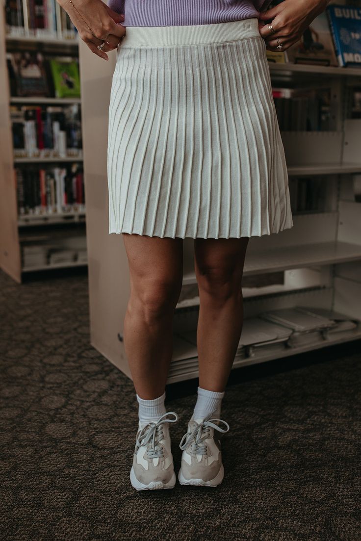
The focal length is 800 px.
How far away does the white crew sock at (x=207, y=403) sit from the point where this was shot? The white crew sock at (x=207, y=403) sits about 178.0 cm away.
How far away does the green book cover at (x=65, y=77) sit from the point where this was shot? The green book cover at (x=65, y=77) sits about 366.7 cm away.
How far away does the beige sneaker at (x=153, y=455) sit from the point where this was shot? The beige sneaker at (x=153, y=455) sits about 170.8 cm away.
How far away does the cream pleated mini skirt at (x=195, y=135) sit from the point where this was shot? The cream pleated mini skirt at (x=195, y=135) sits about 157.4 cm away.
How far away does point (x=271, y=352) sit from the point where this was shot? Point (x=271, y=352) sits about 236.1 cm away.
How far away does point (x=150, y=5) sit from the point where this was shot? Point (x=150, y=5) sits about 155.2 cm away.
